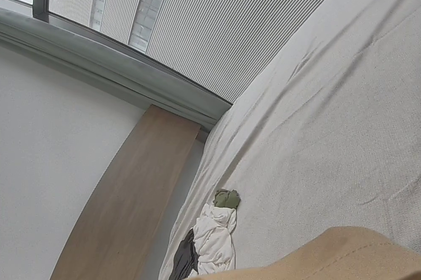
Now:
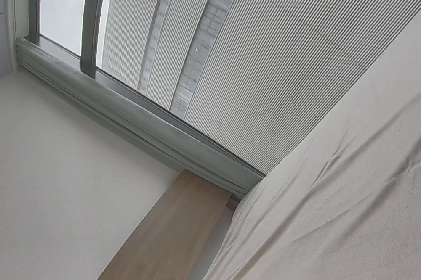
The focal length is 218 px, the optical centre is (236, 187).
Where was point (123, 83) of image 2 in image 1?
[79, 24]
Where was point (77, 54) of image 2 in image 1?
[27, 2]
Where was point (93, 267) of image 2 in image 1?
[70, 212]
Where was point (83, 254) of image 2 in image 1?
[58, 201]
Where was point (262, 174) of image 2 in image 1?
[230, 102]
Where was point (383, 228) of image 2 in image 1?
[356, 87]
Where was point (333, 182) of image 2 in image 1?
[304, 76]
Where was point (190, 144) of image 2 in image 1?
[155, 76]
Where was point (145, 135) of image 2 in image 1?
[107, 72]
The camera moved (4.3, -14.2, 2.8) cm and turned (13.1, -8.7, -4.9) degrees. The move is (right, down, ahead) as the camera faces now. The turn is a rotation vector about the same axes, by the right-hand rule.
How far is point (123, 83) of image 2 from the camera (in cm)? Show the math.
Match in image 1: (79, 24)
Lens distortion: too large to triangulate
Depth ~ 145.2 cm
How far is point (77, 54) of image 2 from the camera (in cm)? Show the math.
Match in image 1: (27, 2)
Lens distortion: too large to triangulate
Depth ~ 139.2 cm
